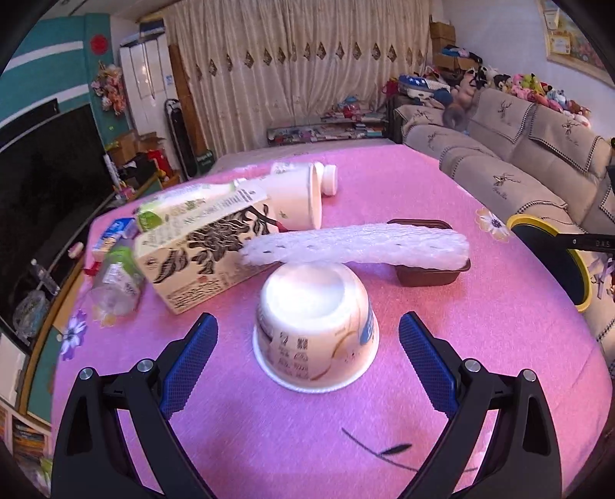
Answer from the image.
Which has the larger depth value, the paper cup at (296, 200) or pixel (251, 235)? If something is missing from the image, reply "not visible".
paper cup at (296, 200)
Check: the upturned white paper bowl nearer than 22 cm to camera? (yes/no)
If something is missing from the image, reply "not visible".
yes
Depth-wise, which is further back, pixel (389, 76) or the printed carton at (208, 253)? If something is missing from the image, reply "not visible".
pixel (389, 76)
